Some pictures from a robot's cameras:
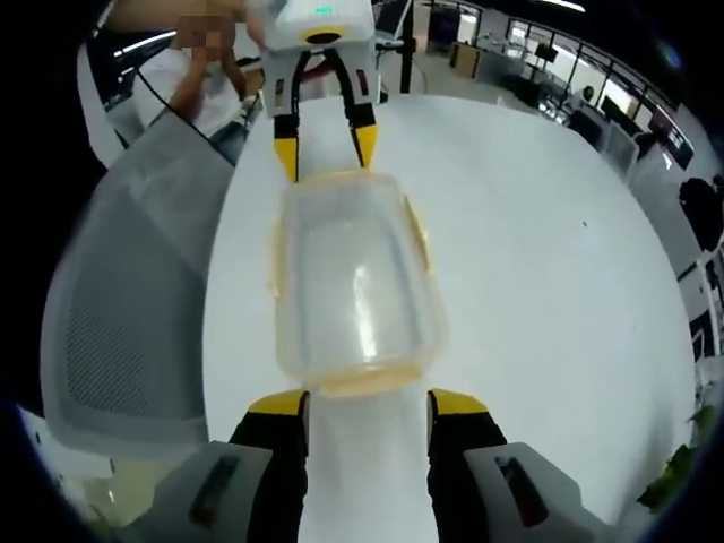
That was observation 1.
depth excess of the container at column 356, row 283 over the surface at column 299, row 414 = 16 centimetres
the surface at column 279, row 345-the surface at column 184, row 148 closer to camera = the surface at column 279, row 345
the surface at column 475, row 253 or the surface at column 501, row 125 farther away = the surface at column 501, row 125
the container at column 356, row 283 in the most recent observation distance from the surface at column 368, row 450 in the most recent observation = 16 centimetres
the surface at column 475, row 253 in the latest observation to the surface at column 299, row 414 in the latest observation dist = 25 centimetres
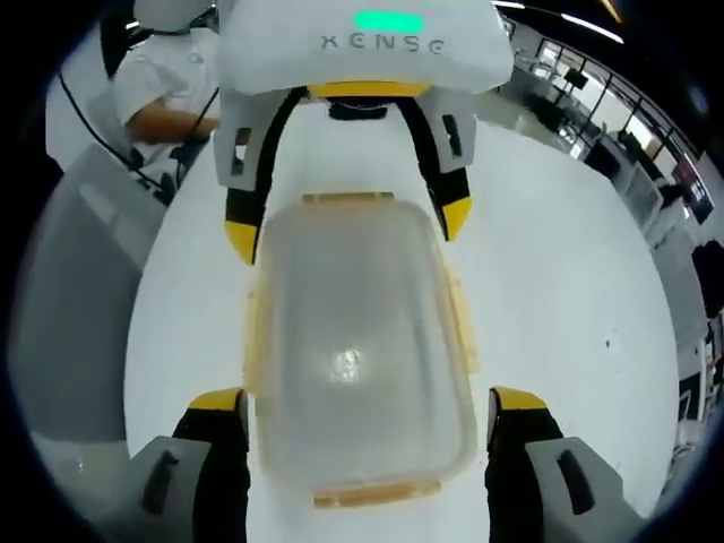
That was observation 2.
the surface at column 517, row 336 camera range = 20 centimetres
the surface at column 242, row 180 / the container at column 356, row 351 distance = 13 centimetres
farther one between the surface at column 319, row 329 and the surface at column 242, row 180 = the surface at column 319, row 329
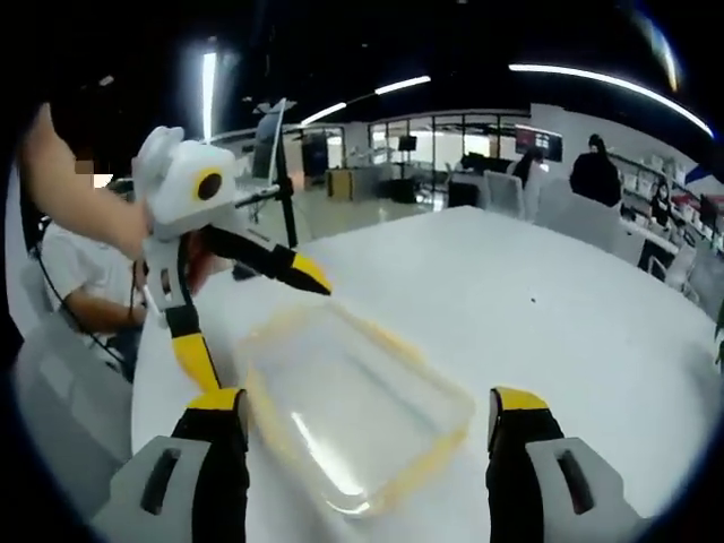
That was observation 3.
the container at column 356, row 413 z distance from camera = 20 centimetres
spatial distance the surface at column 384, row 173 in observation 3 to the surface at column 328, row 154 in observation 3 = 154 centimetres
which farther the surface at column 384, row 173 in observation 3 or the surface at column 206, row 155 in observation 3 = the surface at column 384, row 173 in observation 3
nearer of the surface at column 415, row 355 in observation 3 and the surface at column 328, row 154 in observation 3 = the surface at column 415, row 355 in observation 3
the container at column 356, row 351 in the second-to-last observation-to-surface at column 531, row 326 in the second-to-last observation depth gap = 4 centimetres
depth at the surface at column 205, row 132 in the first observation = 55 centimetres
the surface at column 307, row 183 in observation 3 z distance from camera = 534 centimetres
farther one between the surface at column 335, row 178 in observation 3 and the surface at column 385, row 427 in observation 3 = the surface at column 335, row 178 in observation 3
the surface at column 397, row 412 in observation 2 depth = 15 centimetres
